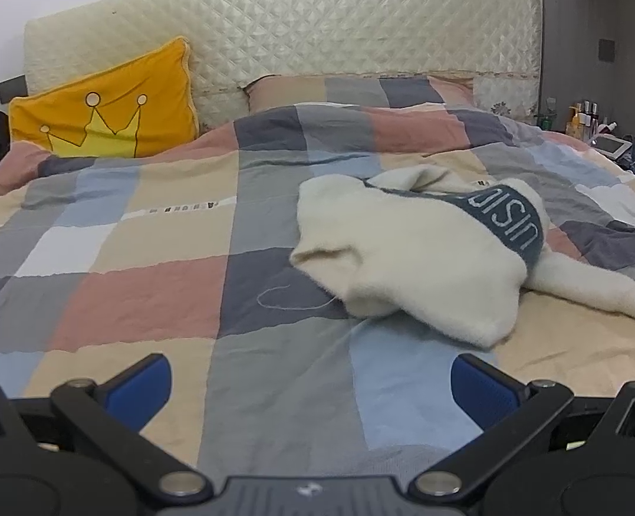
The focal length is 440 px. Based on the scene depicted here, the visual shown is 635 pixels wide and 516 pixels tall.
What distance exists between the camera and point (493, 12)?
120.1 cm

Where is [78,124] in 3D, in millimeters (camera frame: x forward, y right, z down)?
(1125, -706, -396)

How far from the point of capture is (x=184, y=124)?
3.908 feet

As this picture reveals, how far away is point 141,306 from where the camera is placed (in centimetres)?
55.5

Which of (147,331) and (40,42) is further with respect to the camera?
(40,42)

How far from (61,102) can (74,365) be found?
1025 millimetres

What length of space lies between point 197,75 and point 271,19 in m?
0.285

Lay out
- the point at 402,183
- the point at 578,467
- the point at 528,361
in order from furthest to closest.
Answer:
the point at 402,183 > the point at 528,361 > the point at 578,467

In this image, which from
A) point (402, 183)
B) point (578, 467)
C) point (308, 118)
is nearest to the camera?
point (578, 467)

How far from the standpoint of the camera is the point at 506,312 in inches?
18.19

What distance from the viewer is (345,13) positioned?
1.195 meters

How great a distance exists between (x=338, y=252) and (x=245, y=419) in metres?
0.268

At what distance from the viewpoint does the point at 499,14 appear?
3.953 feet

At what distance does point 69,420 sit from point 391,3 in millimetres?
1410

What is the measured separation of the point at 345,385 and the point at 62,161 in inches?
39.80

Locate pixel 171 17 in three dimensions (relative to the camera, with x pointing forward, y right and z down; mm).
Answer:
(1157, -446, -740)

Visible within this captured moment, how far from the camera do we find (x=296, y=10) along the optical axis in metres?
1.185

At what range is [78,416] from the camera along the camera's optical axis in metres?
0.071

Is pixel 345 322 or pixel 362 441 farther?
pixel 345 322

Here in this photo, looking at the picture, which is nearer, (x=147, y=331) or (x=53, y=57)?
(x=147, y=331)

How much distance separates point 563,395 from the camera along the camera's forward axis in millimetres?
81

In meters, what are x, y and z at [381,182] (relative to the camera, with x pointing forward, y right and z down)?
(0.831, 0.123, -0.145)

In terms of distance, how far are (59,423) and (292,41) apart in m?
1.339
